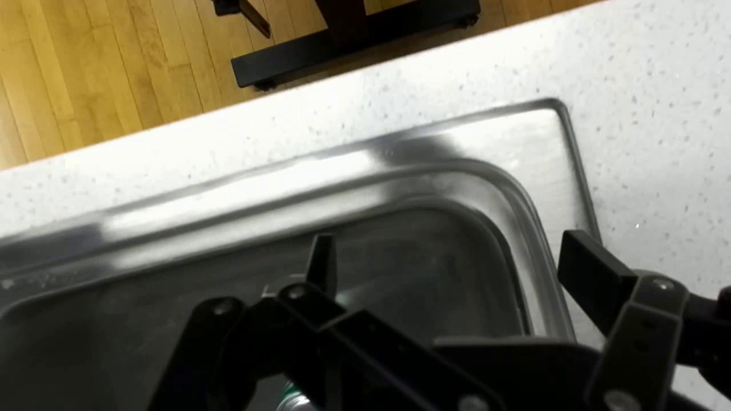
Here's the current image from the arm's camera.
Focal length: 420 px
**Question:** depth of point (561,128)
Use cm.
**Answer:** Roughly 23.2 centimetres

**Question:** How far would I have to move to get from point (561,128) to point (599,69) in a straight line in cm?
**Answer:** Roughly 3.8 centimetres

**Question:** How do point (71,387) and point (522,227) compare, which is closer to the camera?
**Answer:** Point (522,227)

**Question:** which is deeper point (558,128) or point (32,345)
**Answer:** Point (32,345)

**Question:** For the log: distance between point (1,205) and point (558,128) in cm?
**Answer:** Roughly 33.9 centimetres

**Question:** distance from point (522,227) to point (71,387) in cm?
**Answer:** Roughly 32.5 centimetres

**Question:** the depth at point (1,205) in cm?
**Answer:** Roughly 26.2 centimetres

